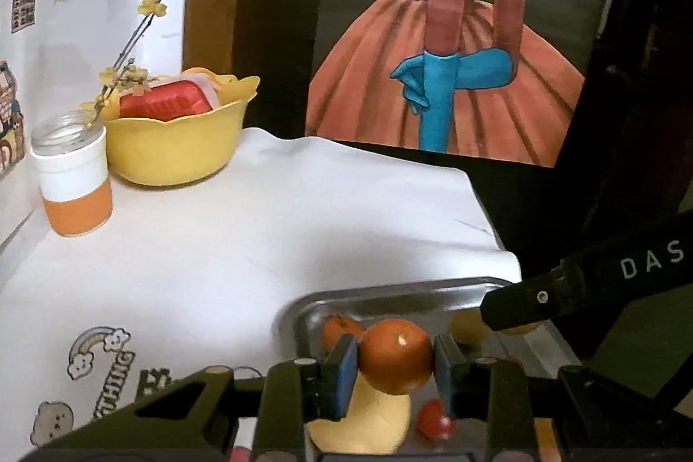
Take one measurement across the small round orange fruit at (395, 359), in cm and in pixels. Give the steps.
Real size ≈ 3.0 cm
Opposite edges: (395, 319), (395, 394)
Size in the image = 394 − 319 = 75 px
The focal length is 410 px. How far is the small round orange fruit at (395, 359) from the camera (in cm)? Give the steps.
Distance from the camera = focal length × real size / size in the image = 410 × 3.0 / 75 = 16.4 cm
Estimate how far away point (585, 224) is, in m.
1.008
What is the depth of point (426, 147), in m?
0.854
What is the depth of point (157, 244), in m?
0.329
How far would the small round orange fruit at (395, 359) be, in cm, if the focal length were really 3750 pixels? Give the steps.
Distance from the camera = focal length × real size / size in the image = 3750 × 3.0 / 75 = 150.0 cm
